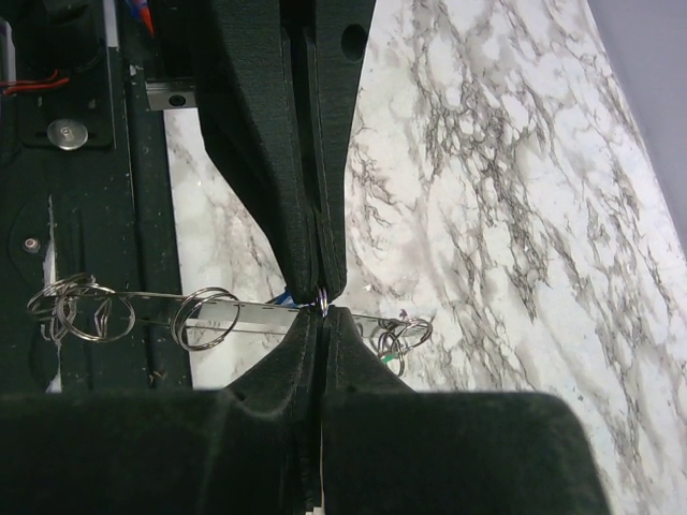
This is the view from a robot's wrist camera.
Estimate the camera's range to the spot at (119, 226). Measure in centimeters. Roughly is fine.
36
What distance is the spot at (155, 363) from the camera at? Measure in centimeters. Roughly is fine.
35
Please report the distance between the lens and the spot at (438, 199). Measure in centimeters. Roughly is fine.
49
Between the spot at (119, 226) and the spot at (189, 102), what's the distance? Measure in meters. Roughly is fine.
0.24
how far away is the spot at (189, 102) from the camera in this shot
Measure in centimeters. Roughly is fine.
16
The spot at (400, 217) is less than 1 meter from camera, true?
Yes
